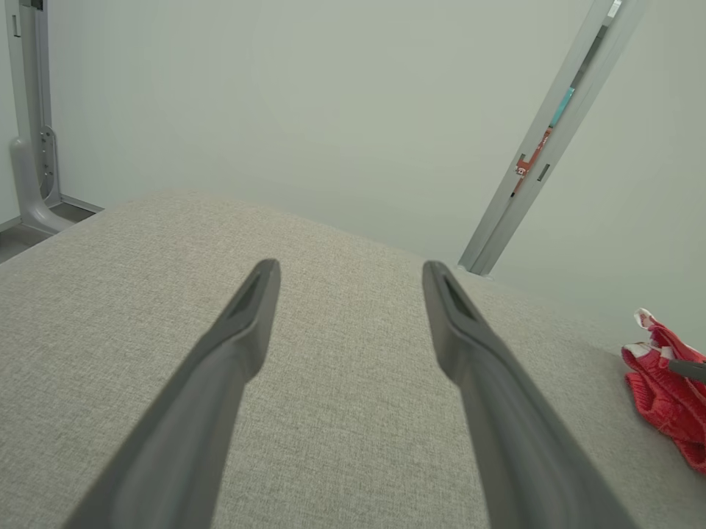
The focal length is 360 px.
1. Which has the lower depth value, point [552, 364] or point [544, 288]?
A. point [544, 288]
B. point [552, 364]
B
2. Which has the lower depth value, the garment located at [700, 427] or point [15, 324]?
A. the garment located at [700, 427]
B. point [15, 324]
B
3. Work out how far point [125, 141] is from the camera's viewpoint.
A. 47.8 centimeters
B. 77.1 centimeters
B
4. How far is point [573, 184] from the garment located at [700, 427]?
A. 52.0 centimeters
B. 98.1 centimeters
A
